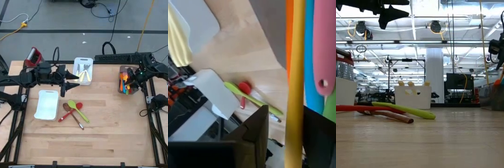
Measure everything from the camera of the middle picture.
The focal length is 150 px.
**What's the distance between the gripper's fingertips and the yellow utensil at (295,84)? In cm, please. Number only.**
2.6

